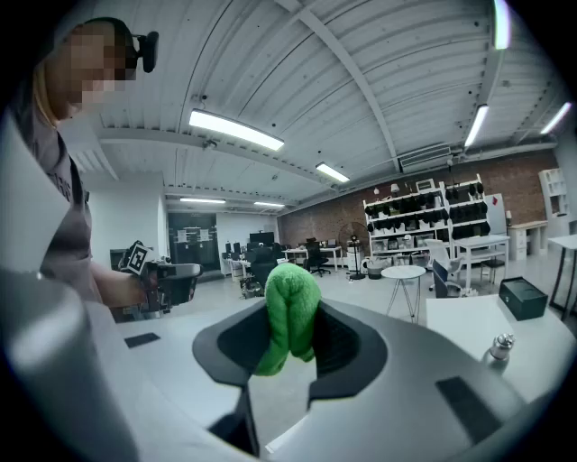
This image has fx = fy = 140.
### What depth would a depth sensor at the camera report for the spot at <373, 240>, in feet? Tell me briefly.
About 11.0 feet from the camera.

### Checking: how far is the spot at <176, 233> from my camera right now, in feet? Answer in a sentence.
The camera is 13.5 feet from the spot at <176, 233>.

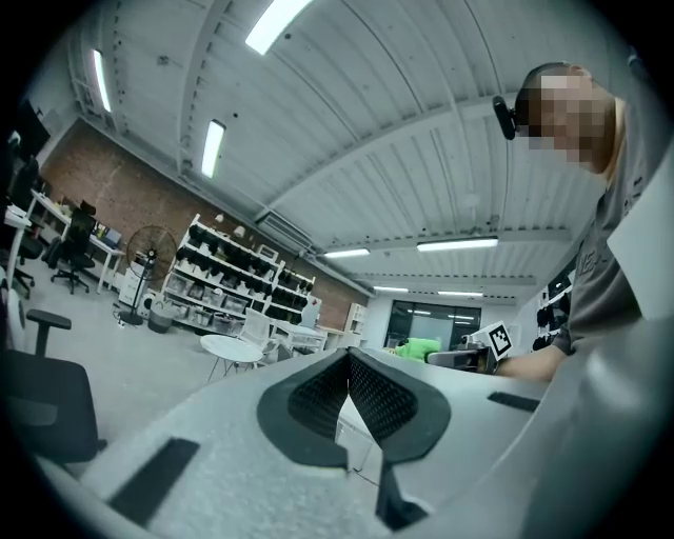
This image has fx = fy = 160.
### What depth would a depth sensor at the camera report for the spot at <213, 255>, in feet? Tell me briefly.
About 8.2 feet from the camera.

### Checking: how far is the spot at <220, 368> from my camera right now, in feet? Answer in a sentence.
The camera is 5.4 feet from the spot at <220, 368>.

